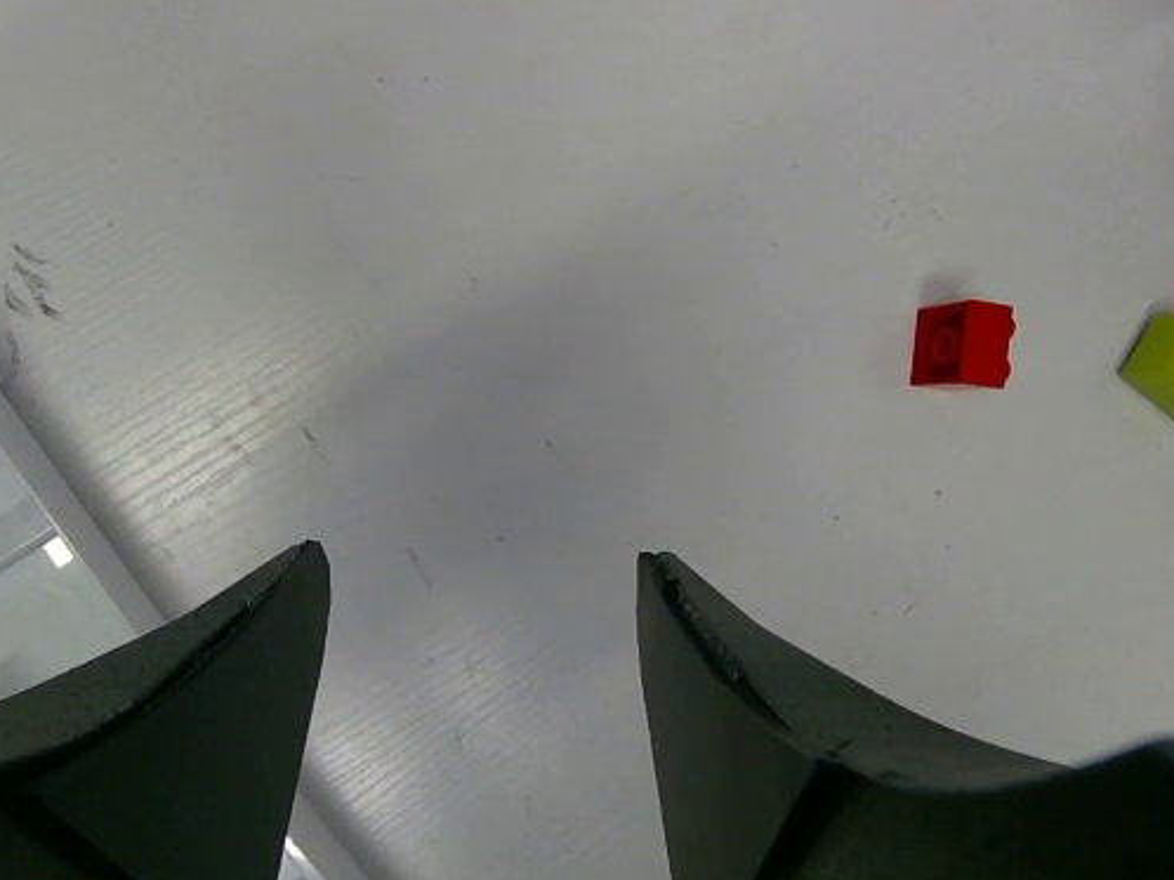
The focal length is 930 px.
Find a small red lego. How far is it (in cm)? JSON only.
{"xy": [960, 350], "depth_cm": 34.2}
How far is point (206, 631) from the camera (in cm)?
10.4
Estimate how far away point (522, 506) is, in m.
0.338
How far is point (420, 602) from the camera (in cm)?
33.2
